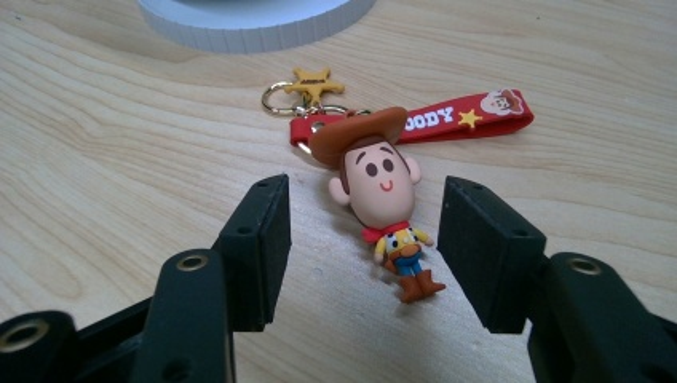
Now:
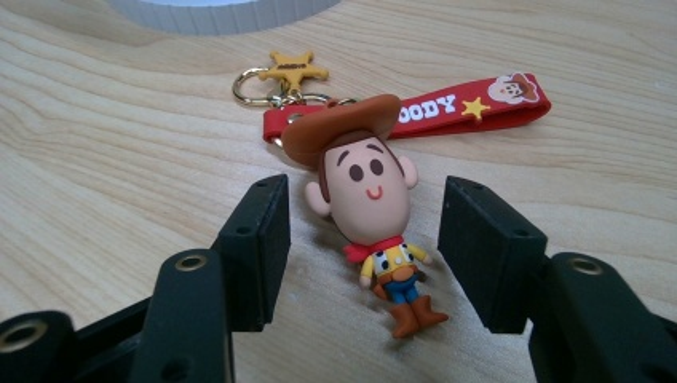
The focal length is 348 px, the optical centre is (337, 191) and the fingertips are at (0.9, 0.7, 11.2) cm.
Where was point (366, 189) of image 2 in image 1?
[379, 183]
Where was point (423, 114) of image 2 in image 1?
[426, 123]
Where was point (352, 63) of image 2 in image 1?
[364, 78]
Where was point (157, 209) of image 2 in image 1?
[201, 201]
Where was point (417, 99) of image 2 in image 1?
[421, 110]
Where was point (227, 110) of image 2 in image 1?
[257, 119]
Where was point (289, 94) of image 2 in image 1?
[312, 106]
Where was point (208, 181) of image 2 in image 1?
[244, 177]
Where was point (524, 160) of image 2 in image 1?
[511, 162]
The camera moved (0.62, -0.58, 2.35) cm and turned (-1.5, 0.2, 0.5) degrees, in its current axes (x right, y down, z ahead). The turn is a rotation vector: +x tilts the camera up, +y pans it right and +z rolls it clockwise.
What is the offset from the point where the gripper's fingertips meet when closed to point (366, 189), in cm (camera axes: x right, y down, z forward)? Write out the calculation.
Match in image 1: (379, 183)
Lens distortion: small, but the parallax is too slight for a reliable depth
Depth by eye ≈ 9.7 cm
Right of the camera = (x - centre x) * depth / focal length = (366 - 337) * 9.7 / 348 = 0.8 cm
Down from the camera = (y - centre y) * depth / focal length = (189 - 191) * 9.7 / 348 = -0.1 cm
From the fingertips = (right, down, depth) - fingertips = (0.8, -0.1, 9.7) - (0.9, 0.7, 11.2) = (-0.1, -0.8, -1.5) cm
If I closed now, would that point be between the fingertips? maybe
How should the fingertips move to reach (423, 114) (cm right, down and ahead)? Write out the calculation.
Match in image 1: (426, 123)
Lens distortion: small
Without the rotation = (426, 123) rotated by (1.5, -0.2, -0.5) degrees = (425, 113)
Disparity in x = 425 - 423 = 2 px, too small to triangulate
Depth by eye ≈ 13.3 cm
Right of the camera = (x - centre x) * depth / focal length = (423 - 337) * 13.3 / 348 = 3.3 cm
Down from the camera = (y - centre y) * depth / focal length = (114 - 191) * 13.3 / 348 = -2.9 cm
From the fingertips = (right, down, depth) - fingertips = (3.3, -2.9, 13.3) - (0.9, 0.7, 11.2) = (2.4, -3.6, 2.1) cm
If I closed now, would that point be between the fingertips? no
